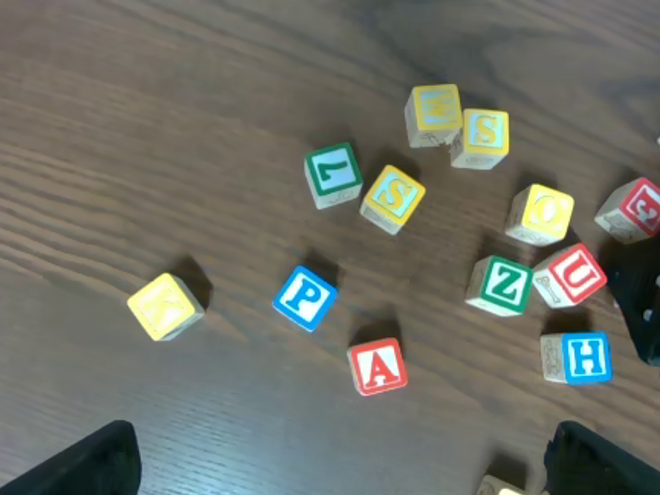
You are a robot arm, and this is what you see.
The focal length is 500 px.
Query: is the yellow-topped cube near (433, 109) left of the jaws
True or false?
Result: false
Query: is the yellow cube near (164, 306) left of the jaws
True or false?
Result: true
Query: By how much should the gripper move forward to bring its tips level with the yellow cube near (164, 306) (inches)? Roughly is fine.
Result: roughly 7in
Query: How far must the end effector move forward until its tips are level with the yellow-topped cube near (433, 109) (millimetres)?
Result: roughly 267mm
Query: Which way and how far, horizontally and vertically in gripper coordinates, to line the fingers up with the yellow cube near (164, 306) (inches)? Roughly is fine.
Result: 4in left / 3in down
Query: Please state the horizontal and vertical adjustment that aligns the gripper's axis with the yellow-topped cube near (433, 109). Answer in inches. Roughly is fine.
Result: 2in right / 1in up
